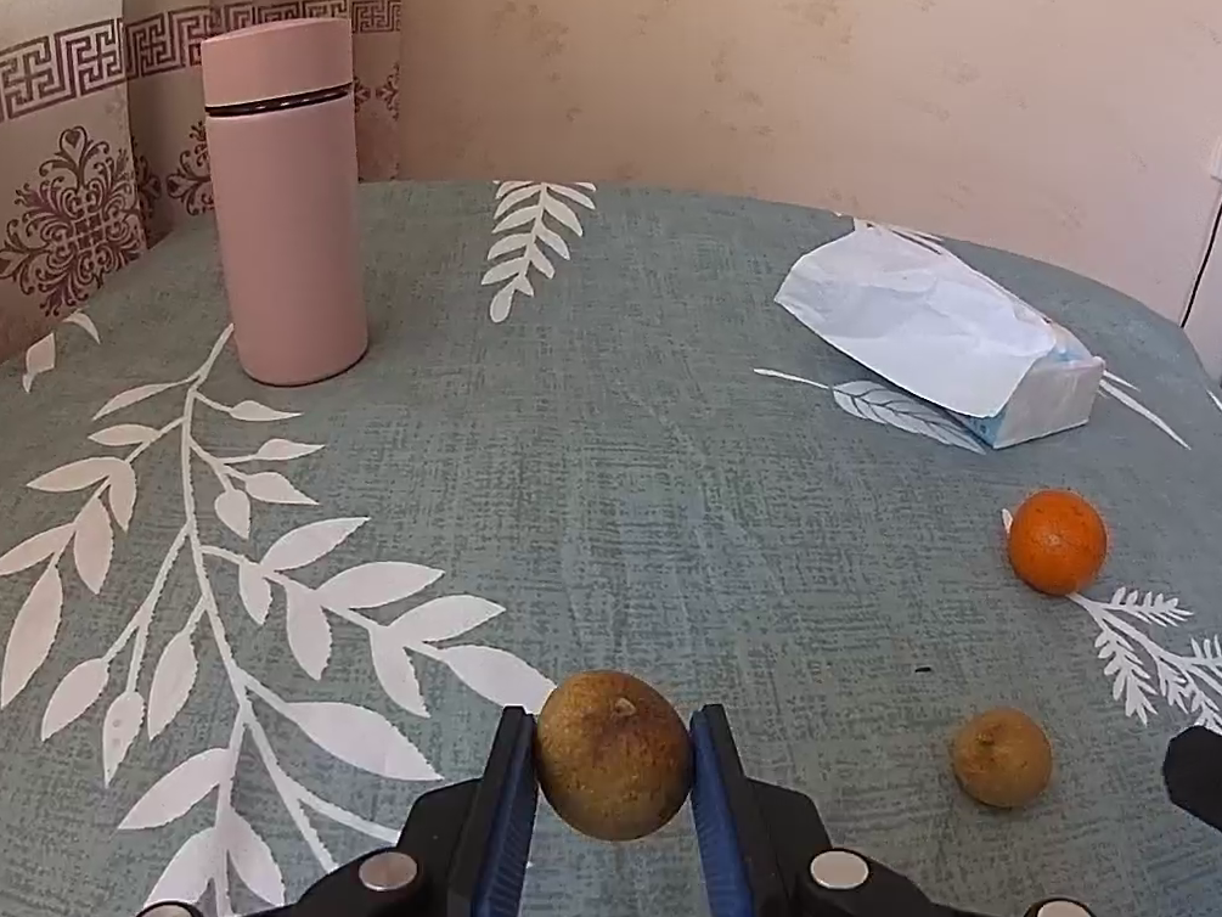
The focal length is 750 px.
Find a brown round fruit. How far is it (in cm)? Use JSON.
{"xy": [617, 769], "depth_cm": 11.1}
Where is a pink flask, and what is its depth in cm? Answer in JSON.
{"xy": [271, 83], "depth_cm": 22.6}
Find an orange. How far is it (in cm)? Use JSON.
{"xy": [1056, 544], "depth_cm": 23.4}
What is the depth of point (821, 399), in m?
0.328
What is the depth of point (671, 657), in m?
0.216
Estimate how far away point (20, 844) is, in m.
0.138
